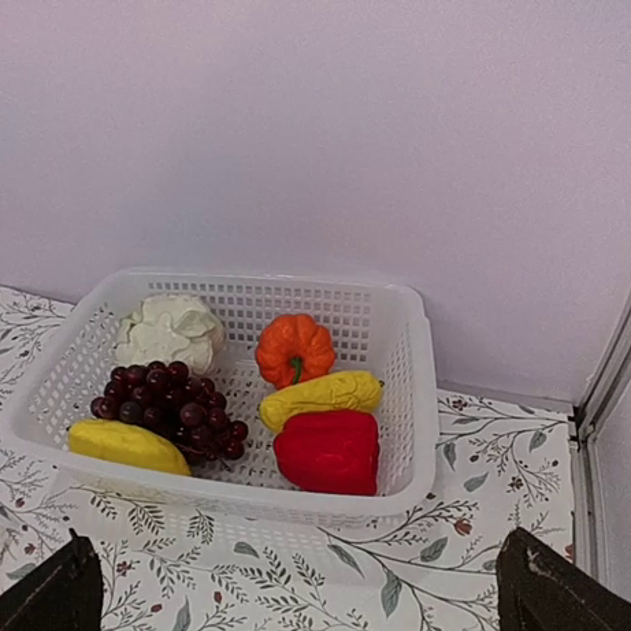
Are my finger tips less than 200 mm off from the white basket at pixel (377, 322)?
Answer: Nope.
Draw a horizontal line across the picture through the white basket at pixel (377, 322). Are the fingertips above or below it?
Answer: Below.
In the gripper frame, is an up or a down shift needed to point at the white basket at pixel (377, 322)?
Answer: Down.
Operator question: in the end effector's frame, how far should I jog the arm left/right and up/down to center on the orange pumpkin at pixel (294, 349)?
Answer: Right by 3 mm, down by 126 mm.
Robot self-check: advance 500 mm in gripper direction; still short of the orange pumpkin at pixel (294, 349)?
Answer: Nope.
